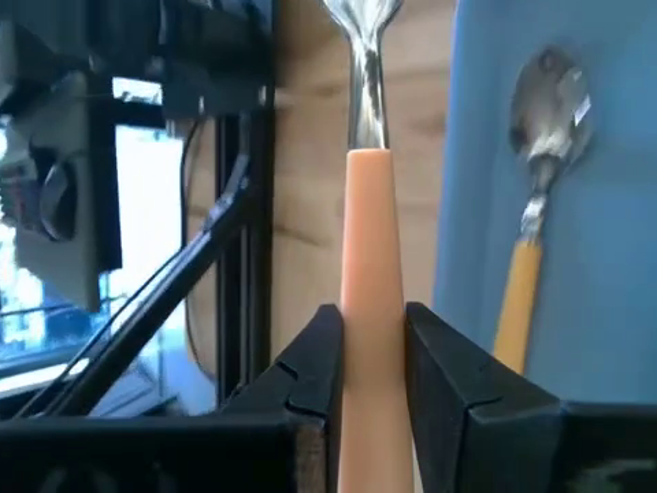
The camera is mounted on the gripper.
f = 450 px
Who's closer to the camera, point [479, 226] or the fork @ [363, 260]? Reply in plain English.
=> Between the fork @ [363, 260] and point [479, 226], the nearer to the camera turns out to be the fork @ [363, 260].
Tell me how far it is between point [106, 267] and the fork @ [363, 260]. No need to be exact. Reply in plain English.
=> A string stretched from point [106, 267] to the fork @ [363, 260] would measure 691 millimeters.
Work out how far point [581, 260] is from the camera's viewpoint. No need to be exact. Reply in plain English.
=> Point [581, 260] sits 232 millimeters from the camera.
For this image, determine the depth of point [550, 380]. No need to be exact. Reply in plain English.
=> Measured from the camera, point [550, 380] is 249 millimeters away.
how far away is point [264, 352] from the camera in this shot
No need to be exact. Reply in plain English.
=> The distance from the camera to point [264, 352] is 443 millimeters.
Point [648, 81] is how far from the camera? No need to be exact. Reply in plain English.
=> In camera coordinates, point [648, 81] has a depth of 205 millimeters.
